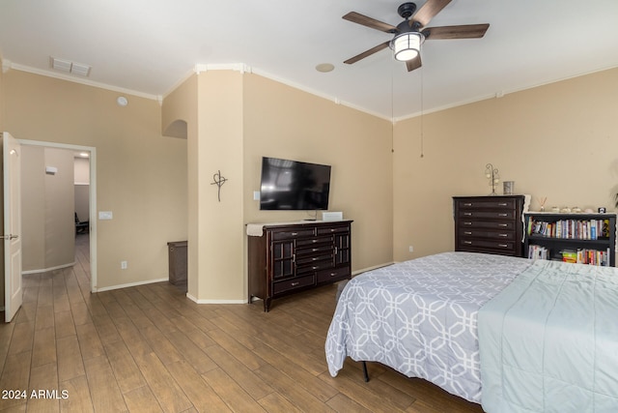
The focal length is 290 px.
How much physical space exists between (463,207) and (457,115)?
1.75 metres

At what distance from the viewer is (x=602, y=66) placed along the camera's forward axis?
3775 mm

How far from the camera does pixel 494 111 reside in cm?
470

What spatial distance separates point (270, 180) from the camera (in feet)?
12.9

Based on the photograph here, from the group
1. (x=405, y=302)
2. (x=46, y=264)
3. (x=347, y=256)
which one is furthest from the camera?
(x=46, y=264)

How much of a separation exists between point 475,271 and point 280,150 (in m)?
2.87

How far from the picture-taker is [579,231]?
146 inches

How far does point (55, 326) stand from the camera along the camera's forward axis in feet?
9.89

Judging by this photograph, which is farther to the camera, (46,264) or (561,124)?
(46,264)

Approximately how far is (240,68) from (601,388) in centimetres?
414

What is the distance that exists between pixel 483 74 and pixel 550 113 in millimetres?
1181

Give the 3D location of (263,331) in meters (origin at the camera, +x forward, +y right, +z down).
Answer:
(2.91, -0.46, 1.26)

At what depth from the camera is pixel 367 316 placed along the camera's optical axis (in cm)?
194

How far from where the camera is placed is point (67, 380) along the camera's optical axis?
2098 millimetres

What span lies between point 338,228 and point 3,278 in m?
4.17

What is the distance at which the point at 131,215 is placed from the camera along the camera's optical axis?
4547 millimetres

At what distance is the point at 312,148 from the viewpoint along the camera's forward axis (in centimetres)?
458

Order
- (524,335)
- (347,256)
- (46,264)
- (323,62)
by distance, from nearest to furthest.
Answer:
1. (524,335)
2. (323,62)
3. (347,256)
4. (46,264)

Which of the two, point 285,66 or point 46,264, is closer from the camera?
point 285,66

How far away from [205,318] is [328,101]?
3.73 m

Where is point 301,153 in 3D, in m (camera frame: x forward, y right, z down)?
(4.43, -0.11, -0.81)

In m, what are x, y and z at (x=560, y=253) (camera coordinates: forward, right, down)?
(3.96, 3.45, 0.65)

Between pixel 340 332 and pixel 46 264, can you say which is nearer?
pixel 340 332
